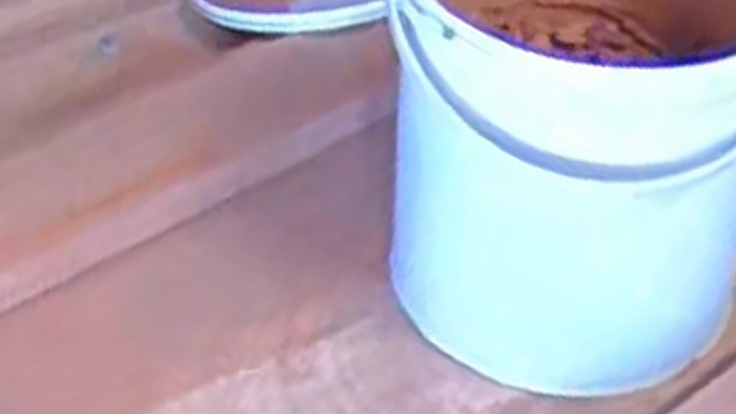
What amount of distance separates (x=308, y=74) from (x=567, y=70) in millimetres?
286

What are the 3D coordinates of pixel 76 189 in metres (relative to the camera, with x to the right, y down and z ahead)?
(-0.152, -0.009, 0.743)

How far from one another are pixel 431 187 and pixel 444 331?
0.083m

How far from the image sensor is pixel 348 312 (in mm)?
697

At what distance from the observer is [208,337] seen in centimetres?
68.5

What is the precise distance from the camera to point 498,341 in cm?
72.4

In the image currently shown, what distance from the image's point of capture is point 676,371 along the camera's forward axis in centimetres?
68.0

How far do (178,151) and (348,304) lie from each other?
13.5 centimetres

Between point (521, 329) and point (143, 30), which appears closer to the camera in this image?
point (521, 329)

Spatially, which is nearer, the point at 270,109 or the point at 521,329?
the point at 521,329

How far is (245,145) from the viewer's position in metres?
0.780

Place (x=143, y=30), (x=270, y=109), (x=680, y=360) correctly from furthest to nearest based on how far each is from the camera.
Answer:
(x=143, y=30) > (x=270, y=109) > (x=680, y=360)

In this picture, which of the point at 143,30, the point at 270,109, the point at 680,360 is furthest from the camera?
the point at 143,30

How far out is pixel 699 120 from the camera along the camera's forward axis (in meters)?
0.560

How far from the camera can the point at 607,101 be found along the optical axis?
553mm

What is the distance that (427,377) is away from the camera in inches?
26.71

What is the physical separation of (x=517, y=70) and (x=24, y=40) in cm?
41.3

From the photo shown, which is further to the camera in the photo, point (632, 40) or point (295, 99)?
point (295, 99)

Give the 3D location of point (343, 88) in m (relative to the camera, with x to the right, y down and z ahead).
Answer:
(-0.014, -0.068, 0.810)

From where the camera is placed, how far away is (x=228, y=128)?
0.776 meters

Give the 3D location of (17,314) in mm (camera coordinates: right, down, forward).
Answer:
(-169, 52, 695)

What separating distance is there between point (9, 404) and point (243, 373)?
108 mm

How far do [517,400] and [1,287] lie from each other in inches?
10.04
